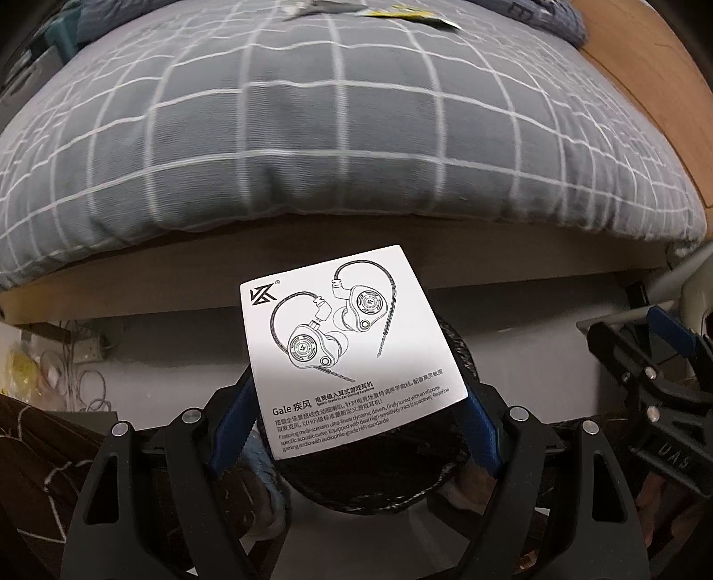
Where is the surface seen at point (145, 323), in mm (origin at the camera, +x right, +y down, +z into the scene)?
(-514, 75, 530)

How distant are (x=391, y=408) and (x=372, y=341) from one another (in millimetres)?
23

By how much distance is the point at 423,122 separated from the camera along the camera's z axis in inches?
4.33

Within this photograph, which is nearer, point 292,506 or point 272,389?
point 272,389

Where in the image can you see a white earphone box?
(347, 348)

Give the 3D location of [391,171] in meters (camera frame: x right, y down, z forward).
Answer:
(0.018, -0.057, 0.120)

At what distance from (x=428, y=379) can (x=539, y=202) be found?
0.459 feet

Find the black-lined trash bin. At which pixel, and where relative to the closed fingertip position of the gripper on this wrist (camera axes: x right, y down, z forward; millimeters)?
(379,476), offset (34, 210, 177)

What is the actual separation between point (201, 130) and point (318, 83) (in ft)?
0.190

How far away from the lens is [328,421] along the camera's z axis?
7.9 cm

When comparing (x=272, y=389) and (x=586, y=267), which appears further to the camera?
(x=586, y=267)

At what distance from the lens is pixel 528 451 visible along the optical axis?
2.06 inches

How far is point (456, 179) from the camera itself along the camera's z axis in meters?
0.125

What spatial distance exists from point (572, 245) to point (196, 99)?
1.316 ft

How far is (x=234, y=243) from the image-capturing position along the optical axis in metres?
0.190

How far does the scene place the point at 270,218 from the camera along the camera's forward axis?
172mm

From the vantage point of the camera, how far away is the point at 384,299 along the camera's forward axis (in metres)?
0.101

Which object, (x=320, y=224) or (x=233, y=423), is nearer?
(x=233, y=423)

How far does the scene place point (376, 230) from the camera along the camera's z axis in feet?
0.658
